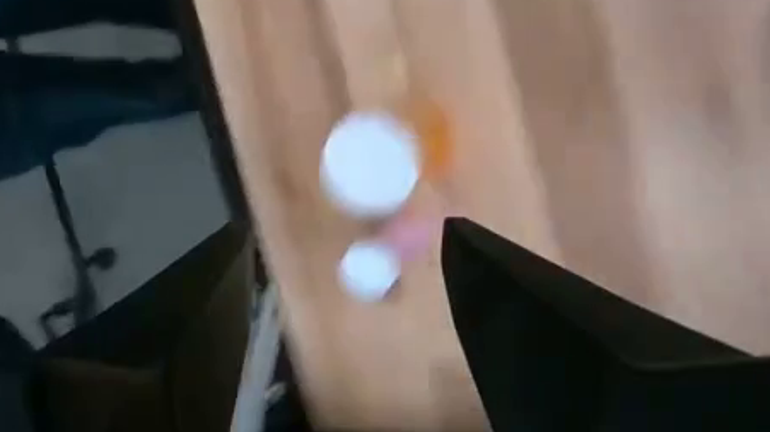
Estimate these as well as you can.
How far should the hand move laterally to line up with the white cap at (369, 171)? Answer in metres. Around 0.019 meters right.
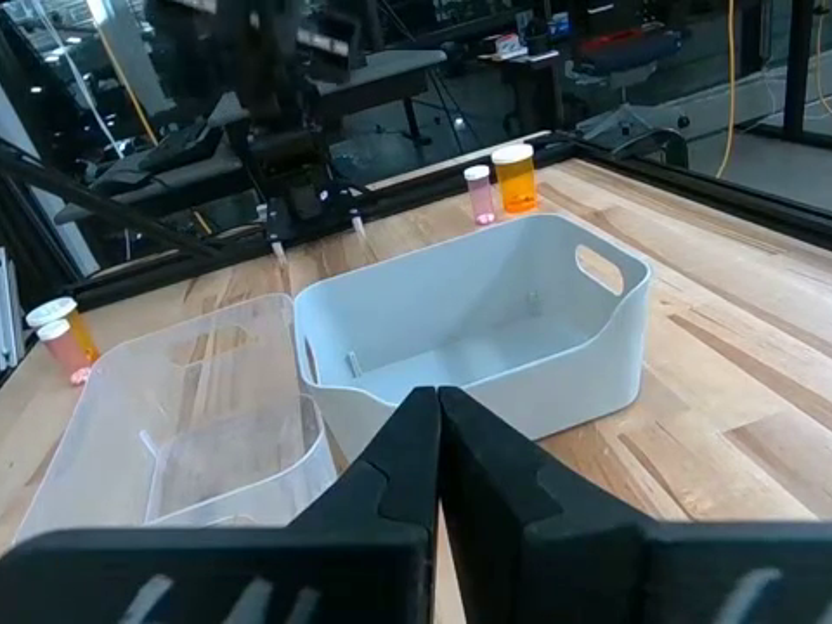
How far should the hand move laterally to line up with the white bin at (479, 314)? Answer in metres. Around 0.055 meters right.
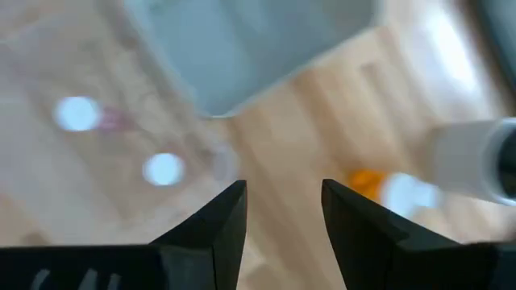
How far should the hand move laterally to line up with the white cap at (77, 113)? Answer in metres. Around 0.150 meters left.
